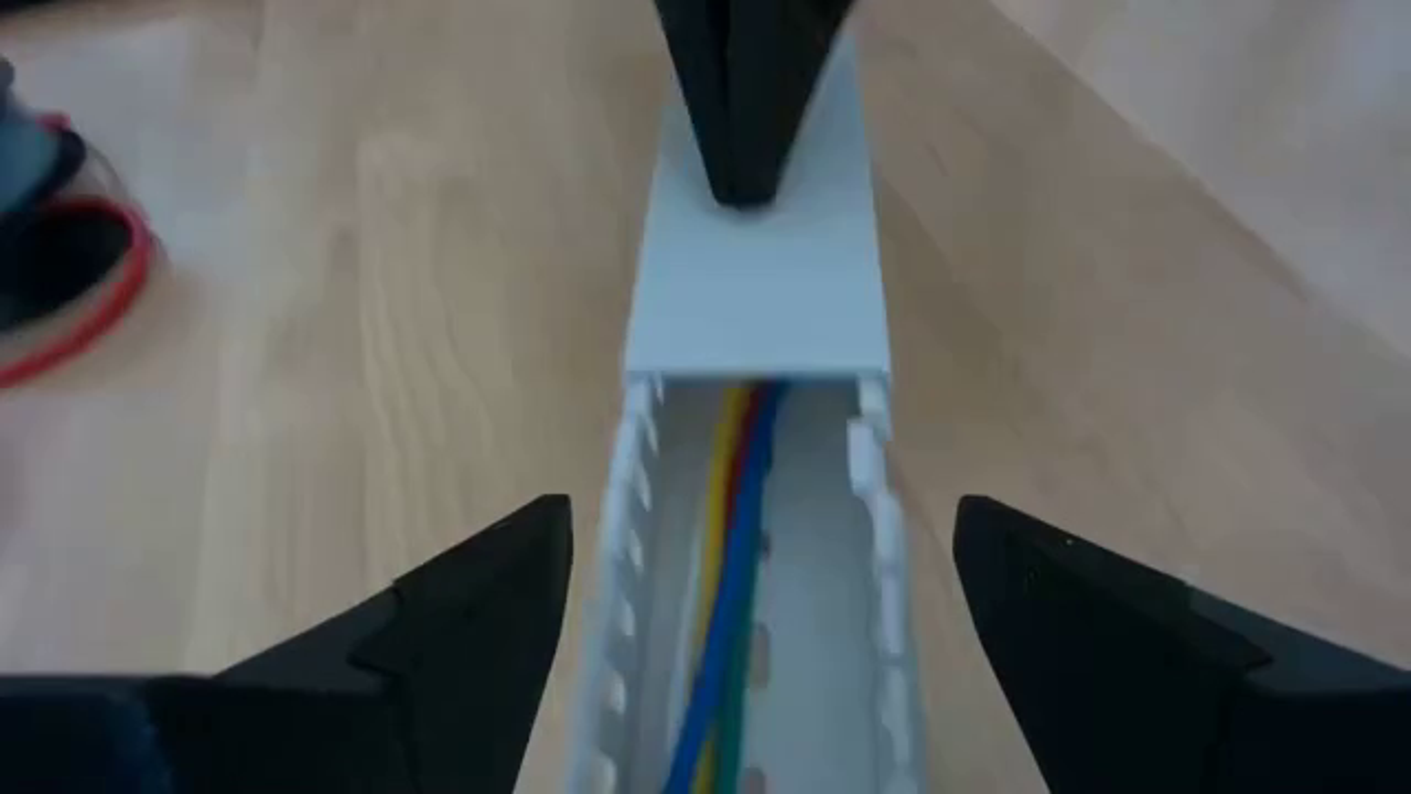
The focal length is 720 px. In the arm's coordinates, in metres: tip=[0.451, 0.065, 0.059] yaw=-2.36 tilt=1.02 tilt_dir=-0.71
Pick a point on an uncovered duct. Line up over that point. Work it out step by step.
Uncovered duct: at (761, 519)
Going straight down, the gripper lands at: (792, 647)
Error right in the image ~ -0.005 m
Error up in the image ~ 0.029 m
Image right, in the arm's axes = (cos(yaw), sin(yaw)) = (cos(-2.36), sin(-2.36)) = (-0.710, -0.704)
Image up, in the arm's axes = (-sin(yaw), cos(yaw)) = (0.704, -0.710)
Move = error right * image right + error up * image up = -0.005 * (-0.710, -0.704) + 0.029 * (0.704, -0.710) = (0.024, -0.017) m
New position = tip + move = (0.451, 0.065) + (0.024, -0.017) = (0.475, 0.048) m
Length of the move = sqrt(0.024**2 + (-0.017)**2) = 0.029 m
Lined up before the move (within 0.02 m)? 0.029 >= 0.02, so no
